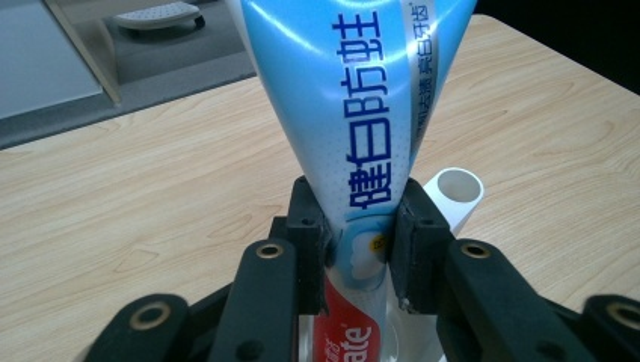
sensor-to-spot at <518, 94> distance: 35.0 cm
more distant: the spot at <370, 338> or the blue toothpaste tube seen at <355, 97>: the spot at <370, 338>
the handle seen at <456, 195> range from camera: 15.8 cm
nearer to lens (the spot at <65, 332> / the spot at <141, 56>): the spot at <65, 332>
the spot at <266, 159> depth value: 30.4 cm
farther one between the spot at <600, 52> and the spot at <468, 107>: the spot at <600, 52>
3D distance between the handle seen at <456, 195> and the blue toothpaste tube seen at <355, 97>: 10.9 cm
